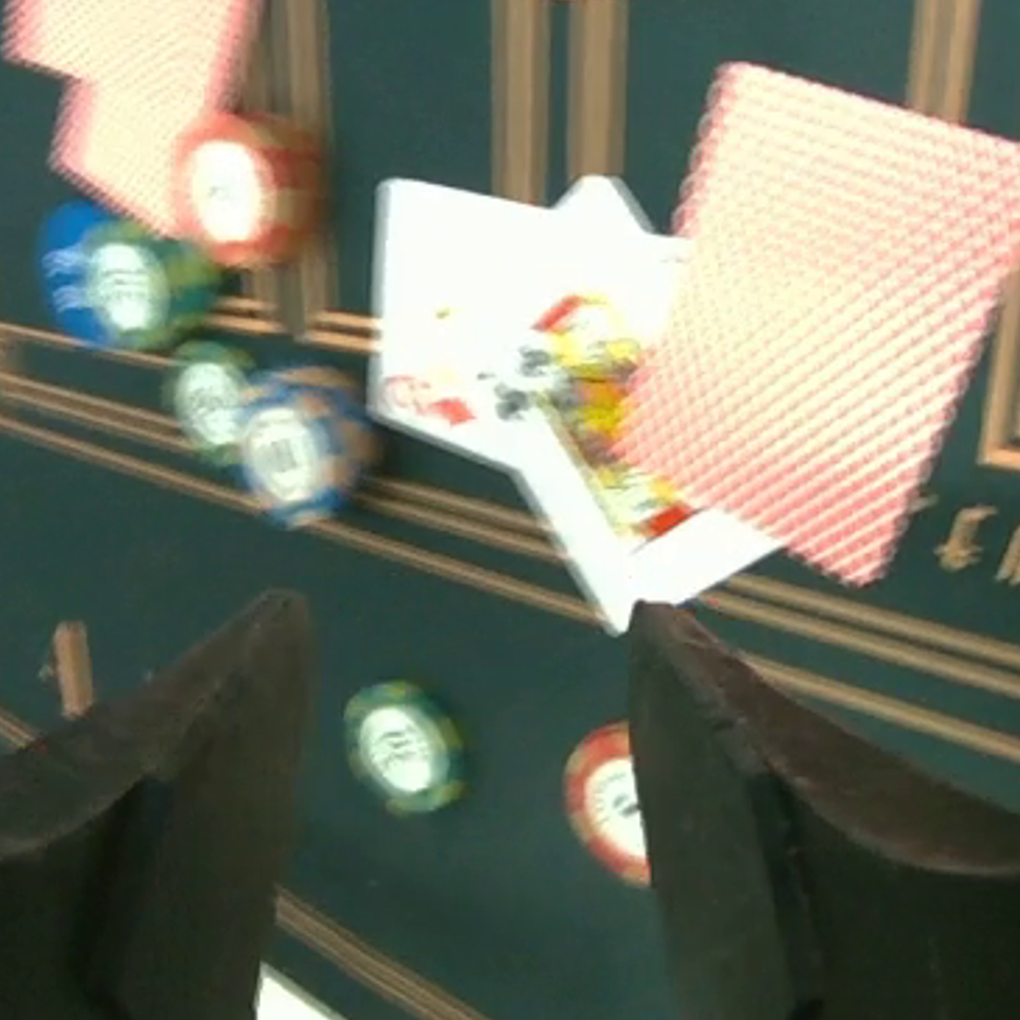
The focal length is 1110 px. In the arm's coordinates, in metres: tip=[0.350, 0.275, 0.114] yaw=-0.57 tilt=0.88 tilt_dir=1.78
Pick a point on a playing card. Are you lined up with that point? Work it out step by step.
Playing card: pixel (859, 227)
Spot straight below the gripper: (798, 468)
Gap right in the image ≈ 0.008 m
Gap up in the image ≈ 0.048 m
Image right, in the arm's axes = (cos(yaw), sin(yaw)) = (cos(-0.57), sin(-0.57)) = (0.842, -0.540)
Image up, in the arm's axes = (-sin(yaw), cos(yaw)) = (0.540, 0.842)
Move = gap right × image right + gap up × image up = 0.008 × (0.842, -0.540) + 0.048 × (0.540, 0.842) = (0.033, 0.036) m
Target = tip + move = (0.350, 0.275) + (0.033, 0.036) = (0.383, 0.311) m
Length of the move = √(0.033² + 0.036²) = 0.049 m
Lined up (within 0.02 m)? 0.049 ≥ 0.02, so no
